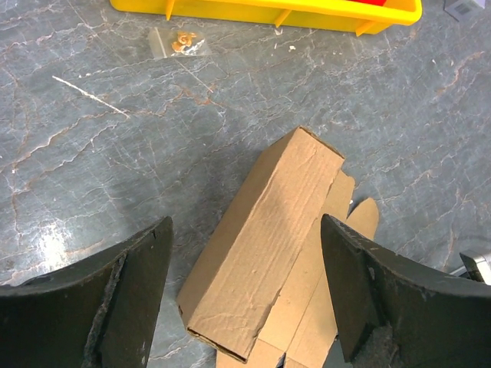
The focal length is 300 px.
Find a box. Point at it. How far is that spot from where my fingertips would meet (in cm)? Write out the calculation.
Where the fingertips would meet: pixel (245, 224), depth ≈ 14.9 cm
Box: pixel (231, 290), depth ≈ 21.2 cm
Ahead = object depth - fingertip depth = 21.2 - 14.9 = 6.3 cm
Right of the fingertips ≈ -1.1 cm
Down from the fingertips ≈ 5.6 cm
Total distance = √(ahead² + right² + down²) = √(6.3² + (-1.1)² + 5.6²) = 8.5 cm
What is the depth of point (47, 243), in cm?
24.8
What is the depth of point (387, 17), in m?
0.35
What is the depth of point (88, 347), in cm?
7.1
